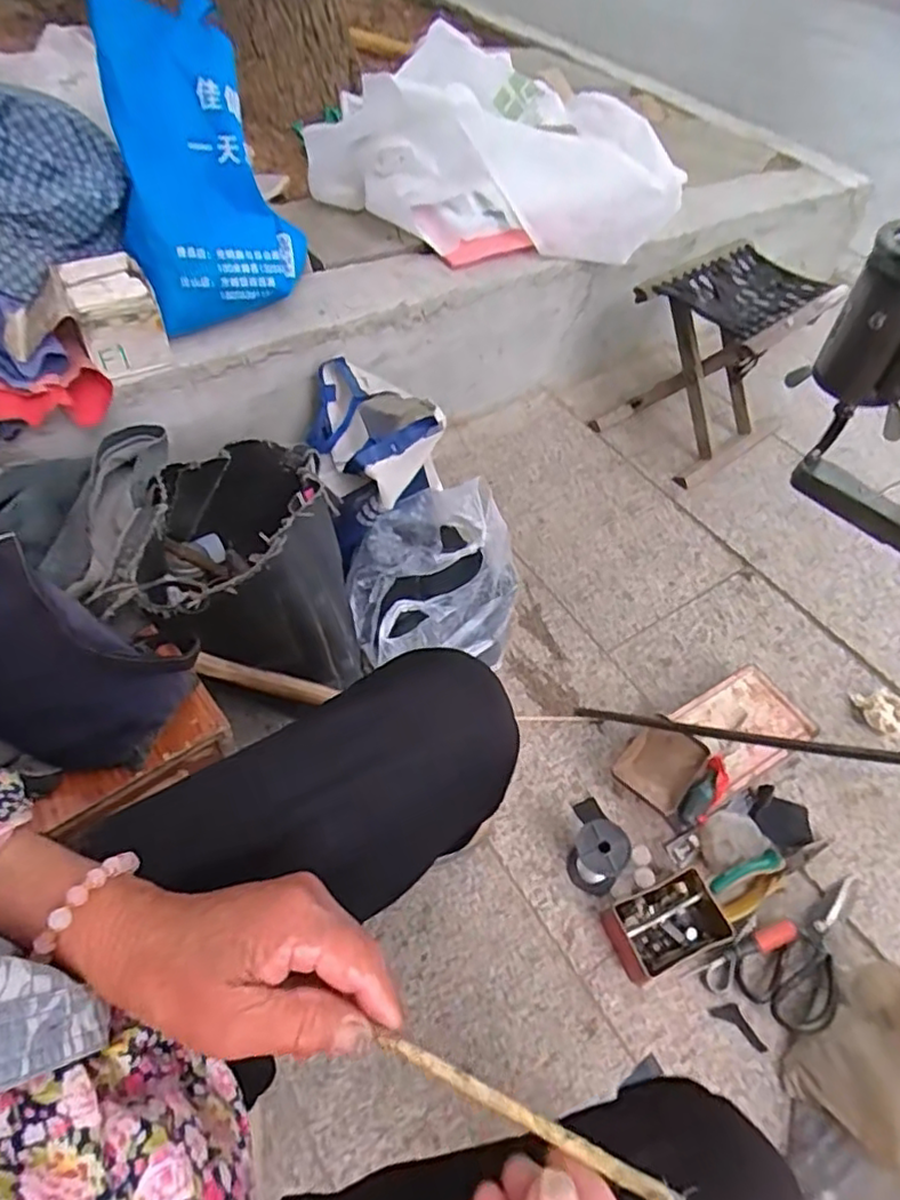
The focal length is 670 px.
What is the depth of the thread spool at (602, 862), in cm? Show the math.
Edges: (617, 825), (578, 888)
True size ~ 8.4 cm
Apparent size = sqrt((617 - 578)**2 + (888 - 825)**2) = 74 px
Depth = focal length * true size / apparent size = 670 * 8.4 / 74 = 76.1 cm
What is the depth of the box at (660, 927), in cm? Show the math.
Edges: (617, 957), (720, 908)
True size ~ 12.6 cm
Apparent size = sqrt((720 - 617)**2 + (957 - 908)**2) = 114 px
Depth = focal length * true size / apparent size = 670 * 12.6 / 114 = 74.1 cm
